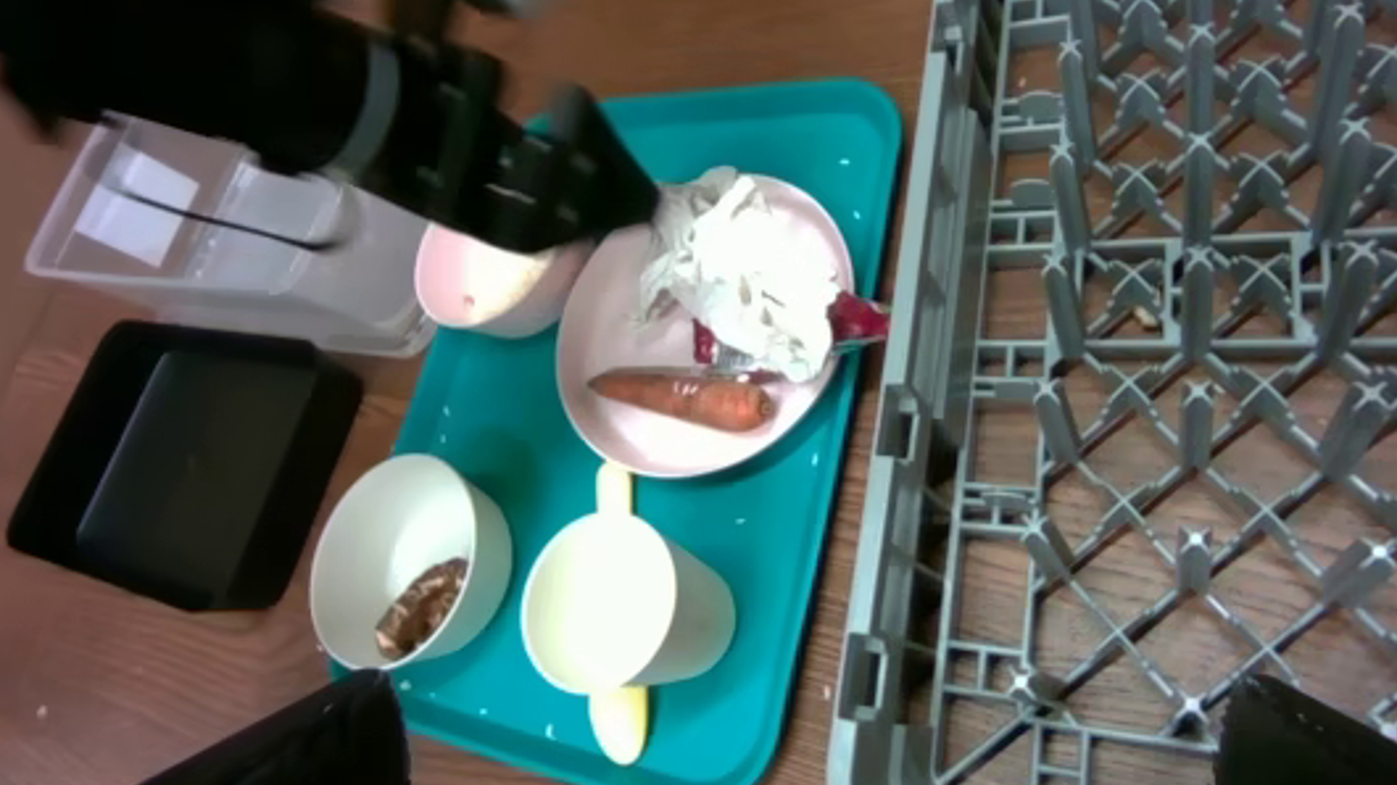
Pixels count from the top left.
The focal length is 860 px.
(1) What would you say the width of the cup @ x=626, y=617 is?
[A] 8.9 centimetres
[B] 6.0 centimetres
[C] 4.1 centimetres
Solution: A
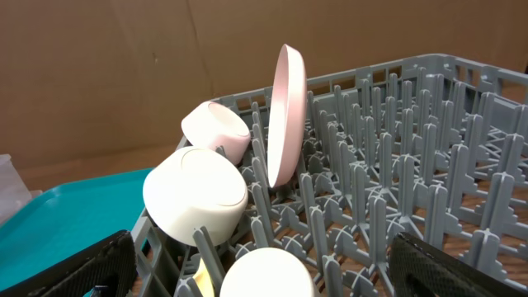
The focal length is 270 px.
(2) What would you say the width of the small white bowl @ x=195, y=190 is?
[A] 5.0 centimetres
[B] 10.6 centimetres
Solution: B
